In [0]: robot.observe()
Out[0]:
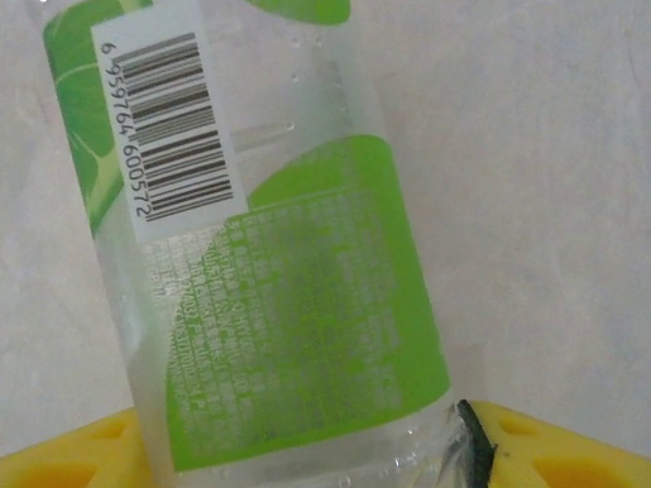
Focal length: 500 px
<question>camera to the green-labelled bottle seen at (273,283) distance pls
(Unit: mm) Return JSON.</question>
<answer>{"value_mm": 68}</answer>
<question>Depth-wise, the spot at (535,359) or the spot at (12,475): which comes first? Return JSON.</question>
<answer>{"value": "spot at (12,475)"}</answer>
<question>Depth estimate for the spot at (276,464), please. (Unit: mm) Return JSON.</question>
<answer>{"value_mm": 67}</answer>
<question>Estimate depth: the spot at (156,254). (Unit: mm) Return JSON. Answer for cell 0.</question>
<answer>{"value_mm": 69}</answer>
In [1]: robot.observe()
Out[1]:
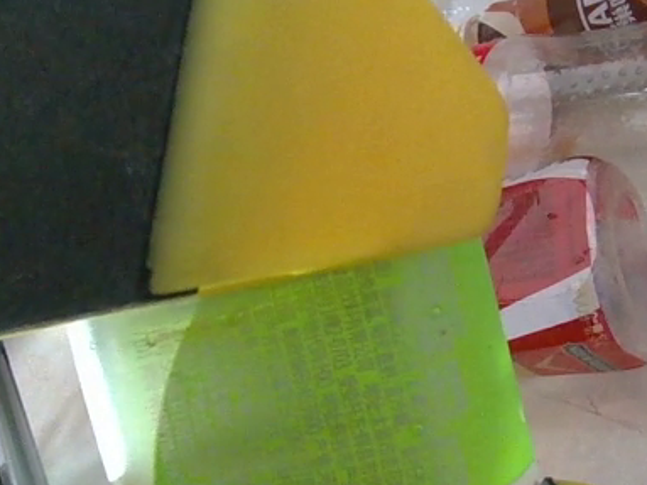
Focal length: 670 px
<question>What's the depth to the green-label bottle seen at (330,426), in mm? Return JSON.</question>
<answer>{"value_mm": 67}</answer>
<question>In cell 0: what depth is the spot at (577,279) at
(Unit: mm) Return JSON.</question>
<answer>{"value_mm": 122}</answer>
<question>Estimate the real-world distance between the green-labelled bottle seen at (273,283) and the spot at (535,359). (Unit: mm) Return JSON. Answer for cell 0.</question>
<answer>{"value_mm": 82}</answer>
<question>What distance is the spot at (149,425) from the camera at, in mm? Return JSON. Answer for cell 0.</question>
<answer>{"value_mm": 70}</answer>
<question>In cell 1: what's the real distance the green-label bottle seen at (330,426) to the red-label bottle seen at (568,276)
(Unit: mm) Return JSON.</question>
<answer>{"value_mm": 152}</answer>
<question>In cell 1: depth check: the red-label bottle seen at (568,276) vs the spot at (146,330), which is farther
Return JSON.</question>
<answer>{"value": "red-label bottle seen at (568,276)"}</answer>
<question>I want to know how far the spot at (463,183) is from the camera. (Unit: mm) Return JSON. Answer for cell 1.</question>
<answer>{"value_mm": 65}</answer>
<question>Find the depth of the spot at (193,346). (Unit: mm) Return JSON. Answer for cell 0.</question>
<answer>{"value_mm": 68}</answer>
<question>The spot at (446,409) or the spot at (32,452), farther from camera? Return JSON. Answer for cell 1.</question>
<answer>{"value": "spot at (32,452)"}</answer>
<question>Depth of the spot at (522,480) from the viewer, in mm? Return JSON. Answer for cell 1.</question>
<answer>{"value_mm": 71}</answer>
